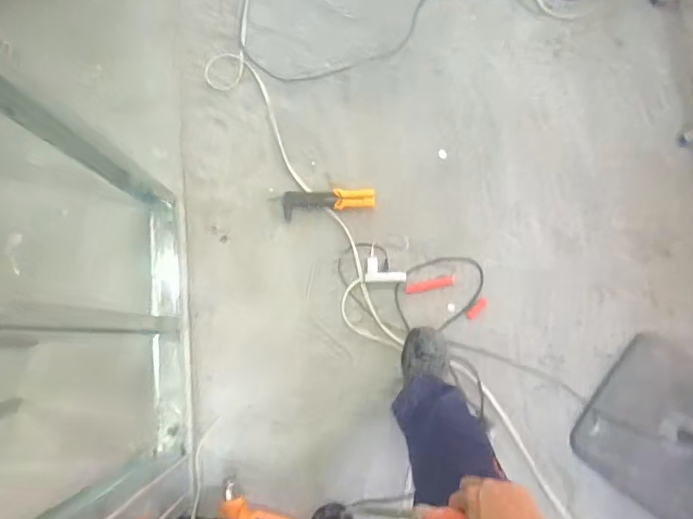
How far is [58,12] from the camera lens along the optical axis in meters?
1.559

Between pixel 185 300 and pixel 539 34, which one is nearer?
pixel 185 300

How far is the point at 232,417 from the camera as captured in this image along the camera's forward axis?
4.448 ft

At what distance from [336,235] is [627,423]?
0.952 m

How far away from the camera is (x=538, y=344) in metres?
1.397

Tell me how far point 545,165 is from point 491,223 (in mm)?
236

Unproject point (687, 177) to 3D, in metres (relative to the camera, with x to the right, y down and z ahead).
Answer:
(0.984, -0.237, 1.428)

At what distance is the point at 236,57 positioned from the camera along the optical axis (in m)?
1.524

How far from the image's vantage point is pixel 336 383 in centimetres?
140.3

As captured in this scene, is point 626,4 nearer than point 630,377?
No

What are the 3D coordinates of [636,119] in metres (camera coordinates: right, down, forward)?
(0.834, -0.403, 1.424)

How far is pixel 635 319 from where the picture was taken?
1.410m

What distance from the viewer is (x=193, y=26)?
1.653 m

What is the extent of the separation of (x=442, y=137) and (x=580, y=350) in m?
0.727

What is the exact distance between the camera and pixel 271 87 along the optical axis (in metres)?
1.531

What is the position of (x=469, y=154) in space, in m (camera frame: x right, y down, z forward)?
(0.364, -0.312, 1.468)

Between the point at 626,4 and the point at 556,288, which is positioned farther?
the point at 626,4

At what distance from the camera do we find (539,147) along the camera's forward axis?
145.4cm

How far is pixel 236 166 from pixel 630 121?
115.5 cm

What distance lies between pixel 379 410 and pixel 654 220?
0.977m

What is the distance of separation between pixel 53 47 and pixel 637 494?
2149 millimetres
